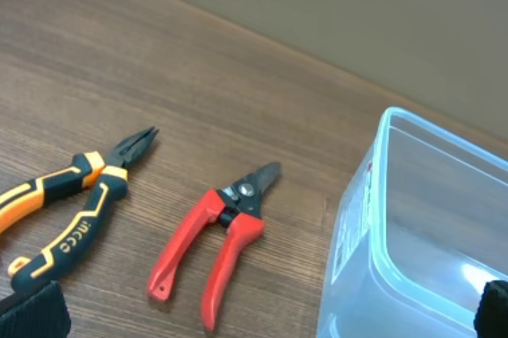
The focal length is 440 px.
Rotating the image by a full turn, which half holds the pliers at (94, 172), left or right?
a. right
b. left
b. left
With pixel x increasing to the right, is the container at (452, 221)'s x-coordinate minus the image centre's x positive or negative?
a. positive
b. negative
a. positive
